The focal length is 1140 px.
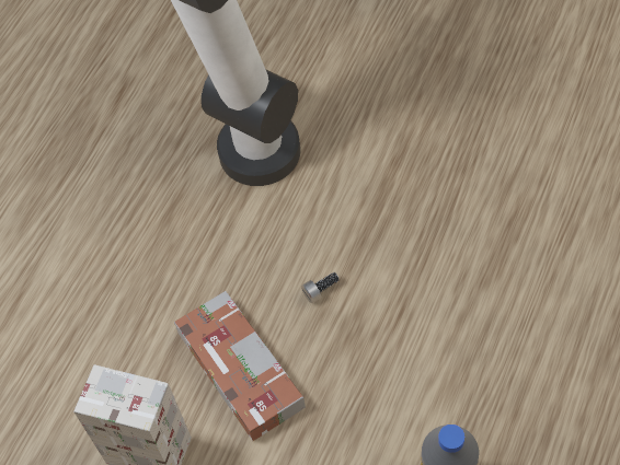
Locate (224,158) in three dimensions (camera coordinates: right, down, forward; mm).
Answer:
(-128, -111, 1696)

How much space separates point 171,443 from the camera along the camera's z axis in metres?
1.42

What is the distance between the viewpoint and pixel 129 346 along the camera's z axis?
157.9 centimetres

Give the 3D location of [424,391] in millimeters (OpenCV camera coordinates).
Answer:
(153, 212, 1512)

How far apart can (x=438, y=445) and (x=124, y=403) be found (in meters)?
0.37

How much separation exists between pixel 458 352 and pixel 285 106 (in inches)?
16.63

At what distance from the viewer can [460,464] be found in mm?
1325

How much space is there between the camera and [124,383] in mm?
1358

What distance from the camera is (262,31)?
1.87 metres

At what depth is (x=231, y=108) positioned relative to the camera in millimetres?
1589

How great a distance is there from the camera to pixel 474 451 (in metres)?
1.34

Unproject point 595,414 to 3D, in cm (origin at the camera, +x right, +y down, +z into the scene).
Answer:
(37.4, 23.8, 147.7)

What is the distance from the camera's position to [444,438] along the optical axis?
51.52 inches

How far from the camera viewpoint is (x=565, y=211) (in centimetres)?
164.5

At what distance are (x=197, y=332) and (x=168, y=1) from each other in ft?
2.13
